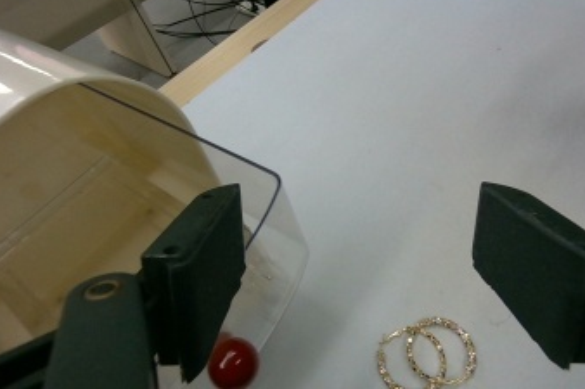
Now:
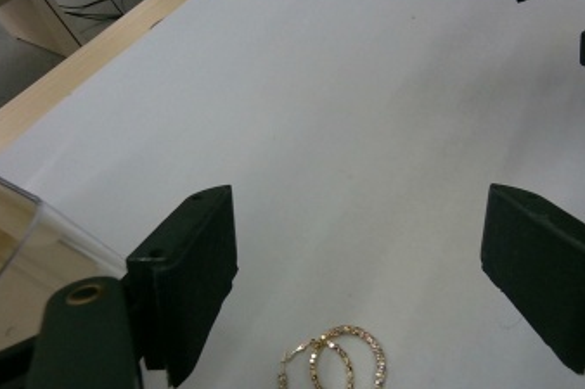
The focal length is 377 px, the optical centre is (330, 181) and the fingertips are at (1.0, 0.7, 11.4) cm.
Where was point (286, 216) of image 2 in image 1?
[381, 220]
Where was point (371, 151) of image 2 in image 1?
[458, 167]
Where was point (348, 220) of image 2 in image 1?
[439, 227]
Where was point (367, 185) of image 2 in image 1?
[456, 198]
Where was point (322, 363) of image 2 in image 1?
[417, 347]
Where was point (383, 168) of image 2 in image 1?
[470, 183]
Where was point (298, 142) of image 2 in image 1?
[390, 156]
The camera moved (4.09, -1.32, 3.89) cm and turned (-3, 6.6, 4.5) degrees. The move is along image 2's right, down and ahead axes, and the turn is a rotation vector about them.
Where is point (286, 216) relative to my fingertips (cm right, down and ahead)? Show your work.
Same point in image 1: (381, 220)
Lens distortion: small
Without the rotation = (381, 220) rotated by (3, -6.6, -4.5) degrees = (339, 198)
Shift in x = 339 - 286 = 53 px
Pixels from centre = 339 - 330 = 9 px
Depth = (focal length × move right - pixels from centre × move ahead) / shift = (377 × 4.09 - 9 × 3.89) / 53 = (1541.93 - 35.01) / 53 = 1506.92 / 53 = 28.4 cm
Right of the camera = (x - centre x) × depth / focal length = (286 - 330) × 28.4 / 377 = -3.3 cm
Down from the camera = (y - centre y) × depth / focal length = (216 - 181) × 28.4 / 377 = 2.6 cm
Offset = (right, down, depth) - fingertips = (-3.3, 2.6, 28.4) - (1.0, 0.7, 11.4) = (-4.3, 1.9, 17.0) cm
Would closing now pinch that exact spot? no
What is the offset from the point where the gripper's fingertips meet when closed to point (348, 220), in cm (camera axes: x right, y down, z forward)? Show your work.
Same point in image 1: (439, 227)
Lens distortion: small
Without the rotation = (439, 227) rotated by (3, -6.6, -4.5) degrees = (395, 199)
Shift in x = 395 - 348 = 47 px
Pixels from centre = 395 - 330 = 65 px
Depth = (focal length × move right - pixels from centre × move ahead) / shift = (377 × 4.09 - 65 × 3.89) / 47 = (1541.93 - 252.85) / 47 = 1289.08 / 47 = 27.4 cm
Right of the camera = (x - centre x) × depth / focal length = (348 - 330) × 27.4 / 377 = 1.3 cm
Down from the camera = (y - centre y) × depth / focal length = (220 - 181) × 27.4 / 377 = 2.8 cm
Offset = (right, down, depth) - fingertips = (1.3, 2.8, 27.4) - (1.0, 0.7, 11.4) = (0.3, 2.1, 16.0) cm
Would closing now pinch that exact spot? no
